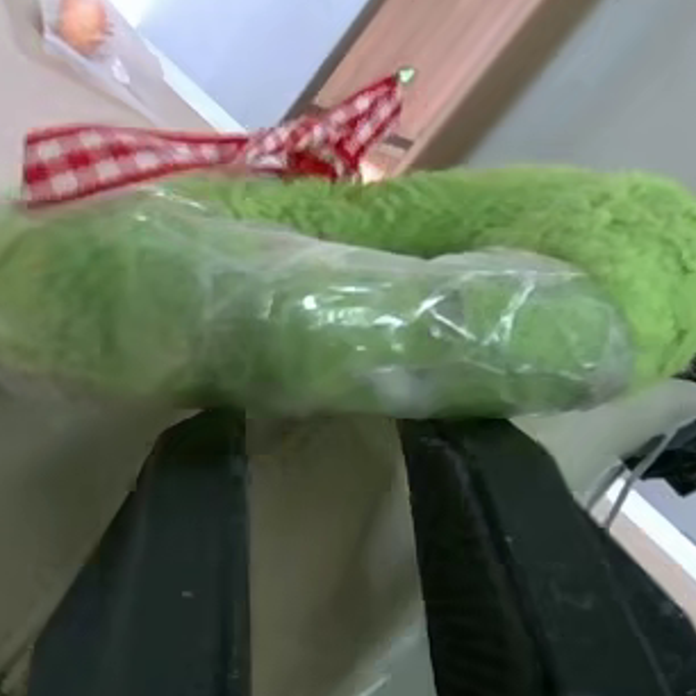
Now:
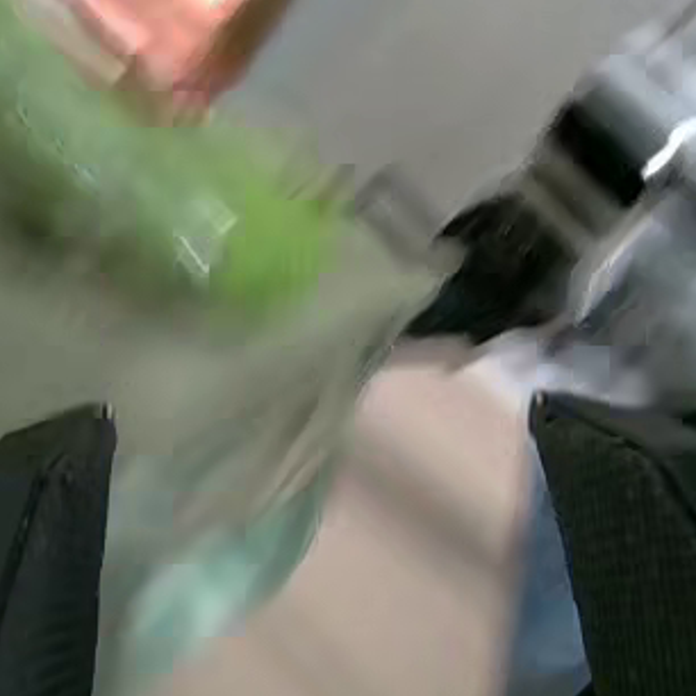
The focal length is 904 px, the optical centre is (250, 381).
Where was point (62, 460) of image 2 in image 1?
on the gripper
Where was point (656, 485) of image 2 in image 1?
on the gripper
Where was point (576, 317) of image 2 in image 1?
out of view
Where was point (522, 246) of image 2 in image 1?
out of view
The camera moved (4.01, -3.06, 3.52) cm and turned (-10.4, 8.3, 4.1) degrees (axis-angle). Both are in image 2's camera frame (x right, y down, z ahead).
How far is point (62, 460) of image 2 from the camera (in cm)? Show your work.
Same point in image 1: it moves with the camera, so can't triangulate
Estimated depth ≈ 8.1 cm
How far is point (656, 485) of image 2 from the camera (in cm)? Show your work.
Same point in image 1: it moves with the camera, so can't triangulate
Estimated depth ≈ 7.5 cm
